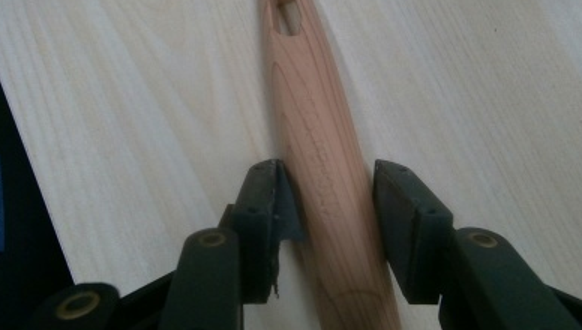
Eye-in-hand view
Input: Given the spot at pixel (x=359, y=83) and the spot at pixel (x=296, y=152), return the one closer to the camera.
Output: The spot at pixel (x=296, y=152)
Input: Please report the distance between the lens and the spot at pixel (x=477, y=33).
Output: 116 millimetres
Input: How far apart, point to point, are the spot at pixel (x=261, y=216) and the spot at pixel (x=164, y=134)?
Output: 63 millimetres
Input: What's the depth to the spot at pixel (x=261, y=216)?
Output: 67 millimetres
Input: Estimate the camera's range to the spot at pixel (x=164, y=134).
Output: 113 millimetres
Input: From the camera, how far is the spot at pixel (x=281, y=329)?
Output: 107 millimetres
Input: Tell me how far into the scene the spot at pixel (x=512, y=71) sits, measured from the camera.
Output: 115 millimetres
